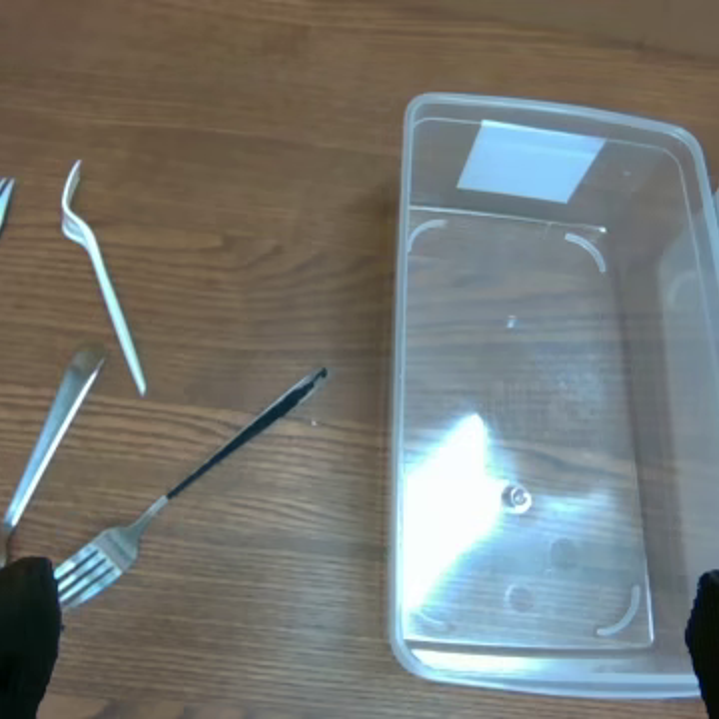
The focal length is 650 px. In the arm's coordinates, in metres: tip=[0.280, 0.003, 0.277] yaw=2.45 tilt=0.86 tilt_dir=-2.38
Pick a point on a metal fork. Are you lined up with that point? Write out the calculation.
Metal fork: pixel (102, 560)
Going straight down, the gripper lands at: (299, 621)
Error right in the picture ≈ -0.108 m
Error up in the picture ≈ 0.029 m
Picture right, in the arm's axes = (cos(yaw), sin(yaw)) = (cos(2.45), sin(2.45)) = (-0.770, 0.638)
Picture up, in the arm's axes = (-sin(yaw), cos(yaw)) = (-0.638, -0.770)
Move = error right × picture right + error up × picture up = -0.108 × (-0.770, 0.638) + 0.029 × (-0.638, -0.770) = (0.065, -0.091) m
Goal = tip + move = (0.280, 0.003) + (0.065, -0.091) = (0.345, -0.088) m
Distance to move = √(0.065² + (-0.091)²) = 0.112 m
Lined up (within 0.02 m)? 0.112 ≥ 0.02, so no
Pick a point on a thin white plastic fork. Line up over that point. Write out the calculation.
Thin white plastic fork: pixel (76, 228)
Going straight down, the gripper lands at: (299, 621)
Error right in the picture ≈ -0.160 m
Error up in the picture ≈ 0.237 m
Picture right, in the arm's axes = (cos(yaw), sin(yaw)) = (cos(2.45), sin(2.45)) = (-0.770, 0.638)
Picture up, in the arm's axes = (-sin(yaw), cos(yaw)) = (-0.638, -0.770)
Move = error right × picture right + error up × picture up = -0.160 × (-0.770, 0.638) + 0.237 × (-0.638, -0.770) = (-0.028, -0.285) m
Goal = tip + move = (0.280, 0.003) + (-0.028, -0.285) = (0.252, -0.282) m
Distance to move = √((-0.028)² + (-0.285)²) = 0.286 m
Lined up to begin with (within 0.02 m)? 0.286 ≥ 0.02, so no
